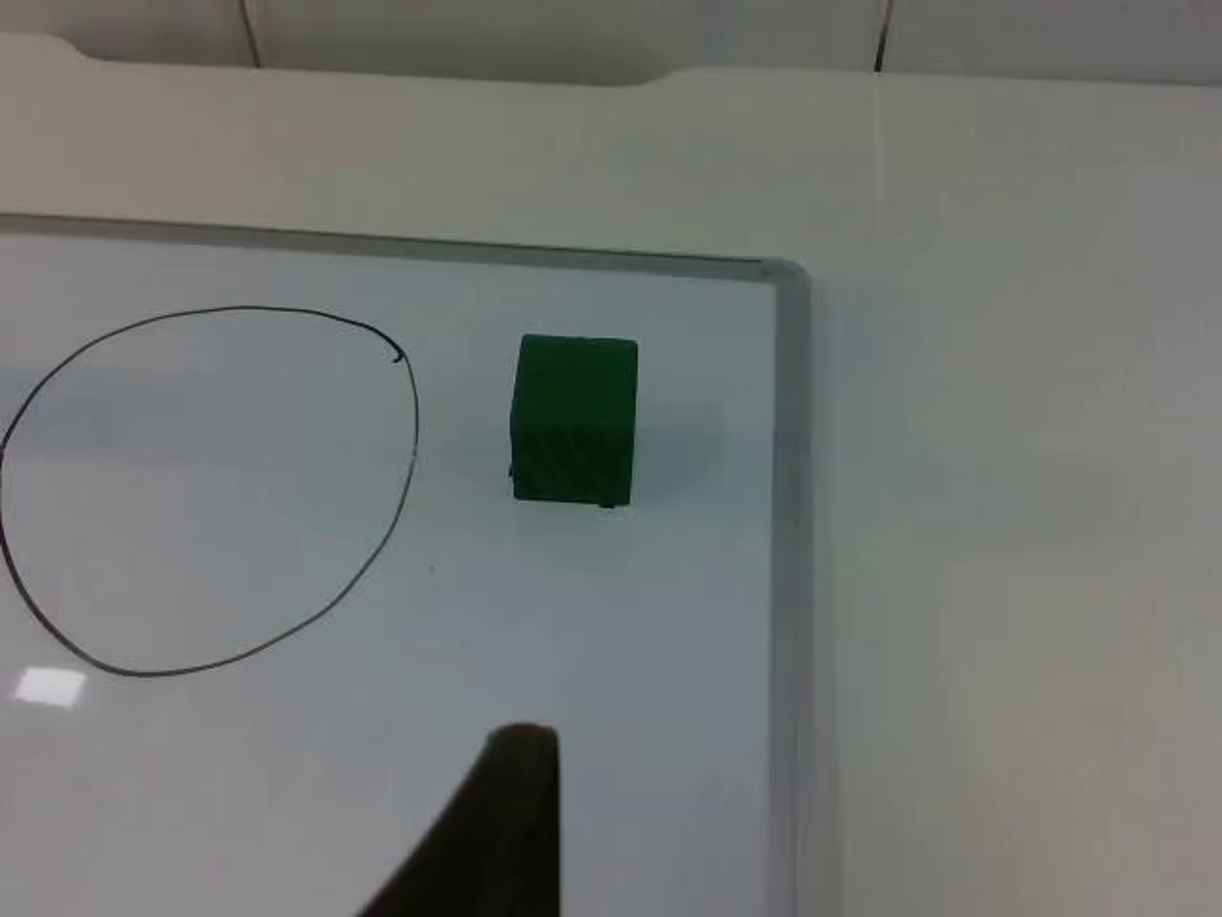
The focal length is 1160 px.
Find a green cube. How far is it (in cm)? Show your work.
Position in the image: (575, 390)
Endpoints: (568, 501), (577, 339)
Size in pixels = sqrt((577 - 568)**2 + (501 - 339)**2) = 162 px
Real size ~ 6.7 cm
Distance = focal length * real size / size in pixels = 1160 * 6.7 / 162 = 48.0 cm
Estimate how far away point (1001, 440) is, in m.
0.515
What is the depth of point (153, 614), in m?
0.450
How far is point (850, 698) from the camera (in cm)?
42.7
